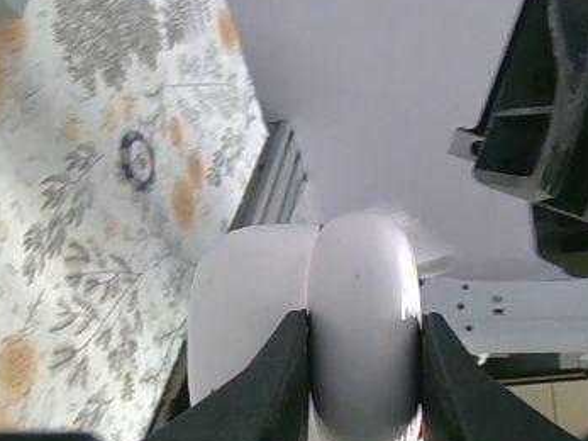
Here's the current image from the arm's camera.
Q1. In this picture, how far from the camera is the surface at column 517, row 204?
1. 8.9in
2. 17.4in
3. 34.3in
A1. 3. 34.3in

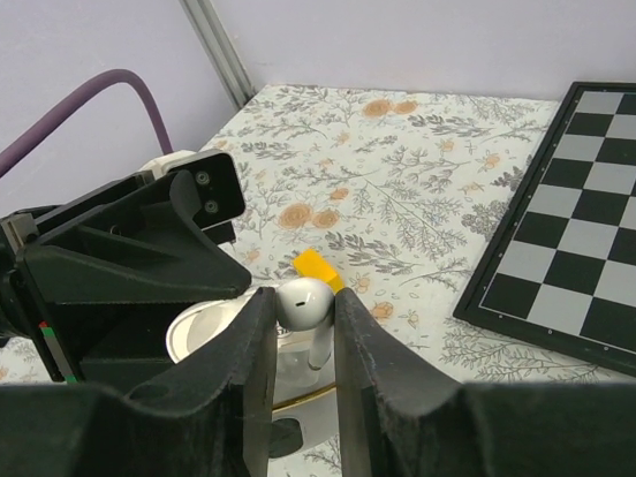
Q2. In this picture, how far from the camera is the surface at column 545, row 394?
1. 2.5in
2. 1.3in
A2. 2. 1.3in

